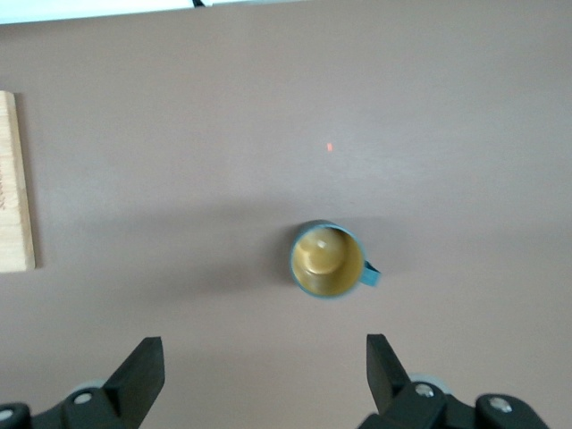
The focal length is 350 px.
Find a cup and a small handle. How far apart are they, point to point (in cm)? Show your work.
Cup: at (328, 264), depth: about 46.7 cm
Small handle: at (370, 276), depth: about 39.6 cm
Offset across the image: about 4.0 cm
Depth offset = 46.7 - 39.6 = 7.1 cm
Total distance = sqrt(offset across the image^2 + depth offset^2) = sqrt(4.0^2 + 7.1^2) = 8.1 cm
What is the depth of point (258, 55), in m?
0.45
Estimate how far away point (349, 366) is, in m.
0.48
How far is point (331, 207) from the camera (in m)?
0.46
